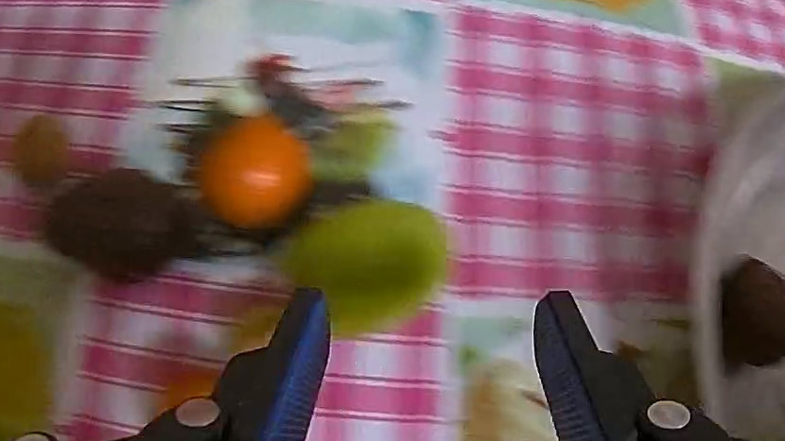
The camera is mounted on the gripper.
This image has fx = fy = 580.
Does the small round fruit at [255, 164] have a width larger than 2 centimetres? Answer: yes
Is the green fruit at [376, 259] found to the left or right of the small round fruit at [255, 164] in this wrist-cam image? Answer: right
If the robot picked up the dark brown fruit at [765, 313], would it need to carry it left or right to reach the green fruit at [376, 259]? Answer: left
